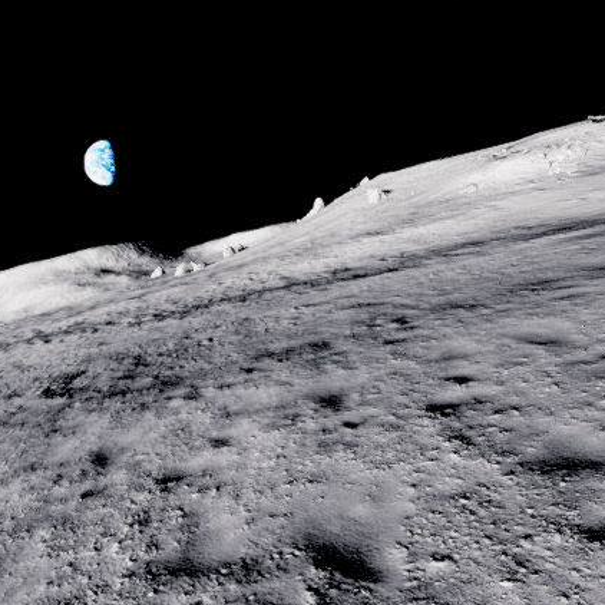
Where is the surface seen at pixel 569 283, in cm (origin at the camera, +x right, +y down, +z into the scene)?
(705, -50, 1155)

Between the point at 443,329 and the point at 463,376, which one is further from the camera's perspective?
the point at 443,329

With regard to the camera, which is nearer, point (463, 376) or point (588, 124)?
point (463, 376)

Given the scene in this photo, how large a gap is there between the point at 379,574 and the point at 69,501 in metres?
5.32

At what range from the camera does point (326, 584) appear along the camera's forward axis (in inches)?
154

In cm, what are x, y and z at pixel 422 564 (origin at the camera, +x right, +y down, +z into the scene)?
(103, 223, 380)

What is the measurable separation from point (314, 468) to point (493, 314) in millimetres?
6660

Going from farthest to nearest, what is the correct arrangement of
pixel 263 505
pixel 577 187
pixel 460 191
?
1. pixel 460 191
2. pixel 577 187
3. pixel 263 505

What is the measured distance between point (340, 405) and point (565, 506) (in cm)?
424

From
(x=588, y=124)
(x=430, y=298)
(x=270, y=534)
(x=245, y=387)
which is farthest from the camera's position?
(x=588, y=124)

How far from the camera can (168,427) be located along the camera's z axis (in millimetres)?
9136

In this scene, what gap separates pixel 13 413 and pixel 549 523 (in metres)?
15.0

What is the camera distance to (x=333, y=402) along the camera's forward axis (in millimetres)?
8038

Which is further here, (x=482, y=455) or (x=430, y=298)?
(x=430, y=298)

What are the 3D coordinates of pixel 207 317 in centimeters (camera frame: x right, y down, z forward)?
(-495, 83, 2478)

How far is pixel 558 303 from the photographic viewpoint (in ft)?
33.1

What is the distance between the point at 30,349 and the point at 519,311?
110ft

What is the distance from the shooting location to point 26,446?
10.5 meters

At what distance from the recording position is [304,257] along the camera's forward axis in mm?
44718

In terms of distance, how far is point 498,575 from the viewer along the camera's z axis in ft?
11.3

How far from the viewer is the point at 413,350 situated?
9638 millimetres

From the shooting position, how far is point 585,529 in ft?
11.9

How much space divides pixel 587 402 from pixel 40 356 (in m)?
28.7
